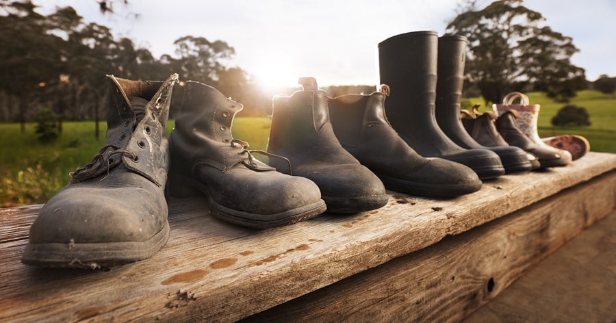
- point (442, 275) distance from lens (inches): 19.5
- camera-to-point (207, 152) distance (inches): 18.4
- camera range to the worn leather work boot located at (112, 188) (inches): 13.6
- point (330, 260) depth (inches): 13.7
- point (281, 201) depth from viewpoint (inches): 14.7
